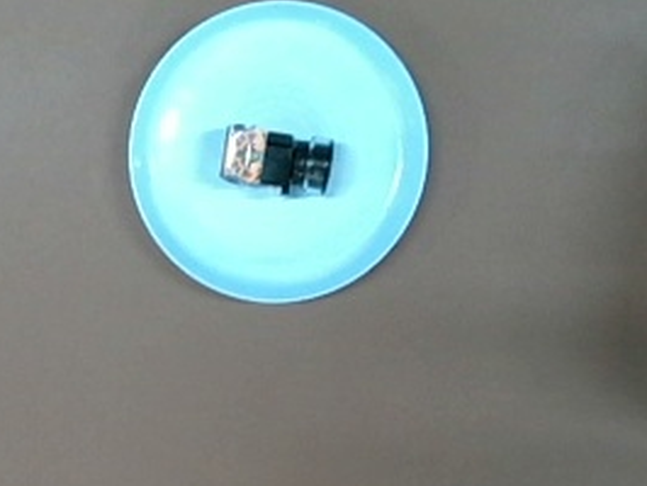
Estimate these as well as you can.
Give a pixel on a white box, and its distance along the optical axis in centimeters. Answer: I can't spot any white box.
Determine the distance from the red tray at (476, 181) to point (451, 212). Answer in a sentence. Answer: I'd need a view that shows the red tray, and this one doesn't.
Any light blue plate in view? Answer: yes
